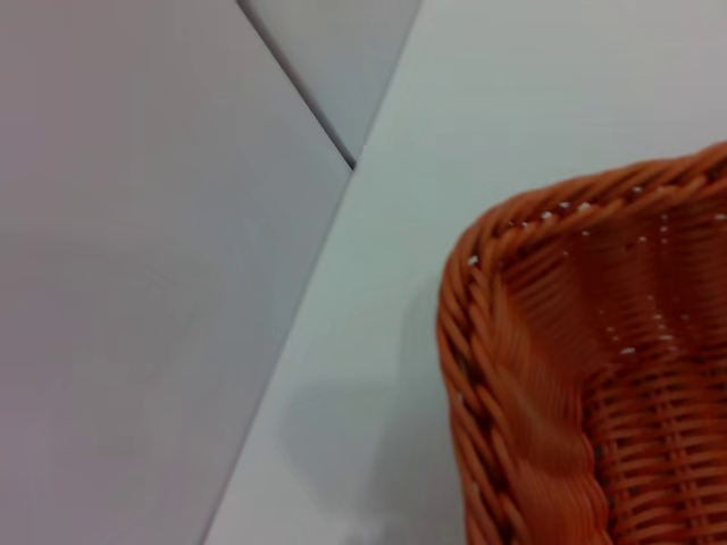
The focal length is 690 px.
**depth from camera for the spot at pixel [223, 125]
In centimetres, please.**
23.3 centimetres.

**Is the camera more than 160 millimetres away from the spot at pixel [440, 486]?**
Yes.

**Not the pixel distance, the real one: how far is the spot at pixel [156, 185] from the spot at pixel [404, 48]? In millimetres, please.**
181 millimetres.

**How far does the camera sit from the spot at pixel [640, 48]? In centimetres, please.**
30.4 centimetres.

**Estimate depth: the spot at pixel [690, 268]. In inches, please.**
8.8 inches.

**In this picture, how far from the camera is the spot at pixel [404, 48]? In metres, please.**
0.346 metres.

